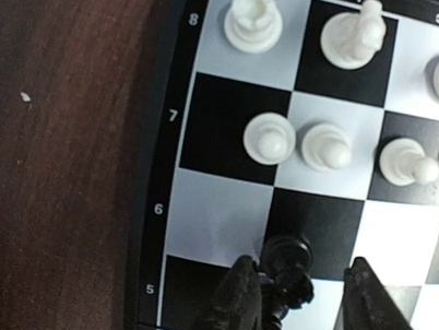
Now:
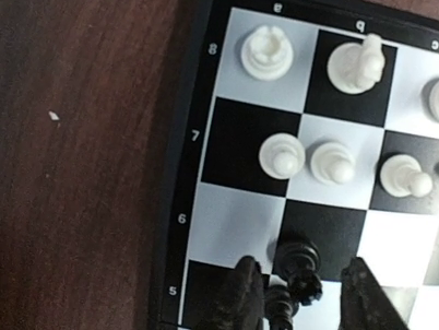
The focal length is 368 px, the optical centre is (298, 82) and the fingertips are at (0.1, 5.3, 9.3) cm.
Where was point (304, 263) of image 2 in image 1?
[294, 260]
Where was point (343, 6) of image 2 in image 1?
out of view
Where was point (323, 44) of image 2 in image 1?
[316, 14]
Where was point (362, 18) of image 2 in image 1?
out of view
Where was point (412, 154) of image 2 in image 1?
[415, 138]
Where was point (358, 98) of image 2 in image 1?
[355, 75]
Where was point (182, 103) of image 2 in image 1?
[159, 79]
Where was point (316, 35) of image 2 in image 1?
[308, 4]
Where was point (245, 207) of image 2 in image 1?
[228, 196]
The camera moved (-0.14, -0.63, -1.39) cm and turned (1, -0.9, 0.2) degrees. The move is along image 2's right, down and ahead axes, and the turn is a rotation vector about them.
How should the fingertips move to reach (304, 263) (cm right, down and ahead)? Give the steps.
Match in image 1: (294, 260)
Lens distortion: too large to triangulate
Depth: about 11.9 cm
Right of the camera: about 0.2 cm
Down from the camera: about 6.3 cm
Offset = (right, down, depth) - fingertips = (0.2, 6.3, 11.9) - (0.1, 5.3, 9.3) = (0.1, 1.0, 2.6) cm
Between the fingers? no
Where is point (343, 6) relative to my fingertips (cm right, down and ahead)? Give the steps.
Match in image 1: out of view, so can't triangulate
Depth: about 13.6 cm
Right of the camera = (x - centre x) * depth / focal length = (343 - 298) * 13.6 / 368 = 1.7 cm
Down from the camera = (y - centre y) * depth / focal length = (6 - 82) * 13.6 / 368 = -2.8 cm
Offset = (right, down, depth) - fingertips = (1.7, -2.8, 13.6) - (0.1, 5.3, 9.3) = (1.6, -8.1, 4.3) cm
Between the fingers? no
